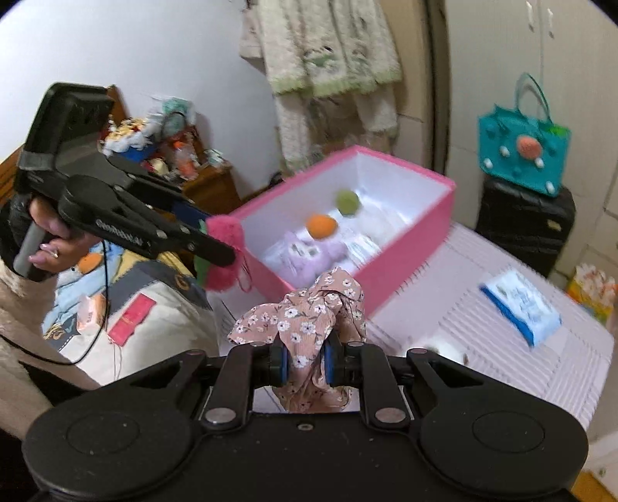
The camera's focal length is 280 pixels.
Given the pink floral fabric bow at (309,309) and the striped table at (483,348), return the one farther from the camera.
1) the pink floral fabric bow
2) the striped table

2

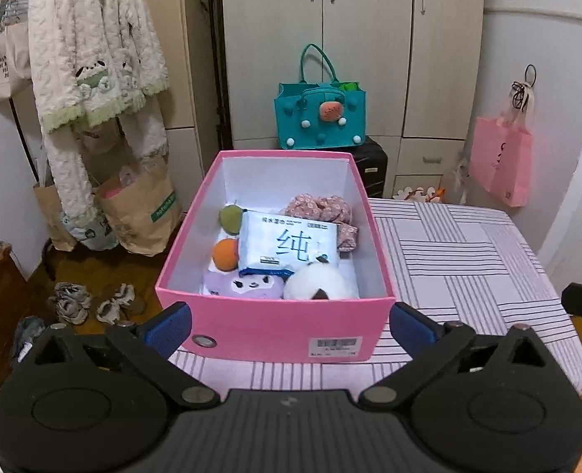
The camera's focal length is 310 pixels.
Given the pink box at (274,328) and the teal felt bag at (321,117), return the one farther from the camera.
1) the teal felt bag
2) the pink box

1

